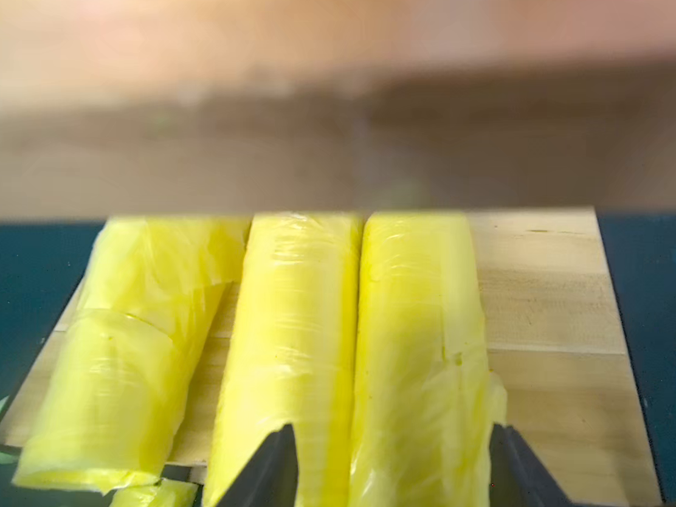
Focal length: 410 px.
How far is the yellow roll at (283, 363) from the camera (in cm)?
15.4
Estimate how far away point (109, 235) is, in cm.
18.5
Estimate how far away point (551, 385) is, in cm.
17.2
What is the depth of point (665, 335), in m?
0.35
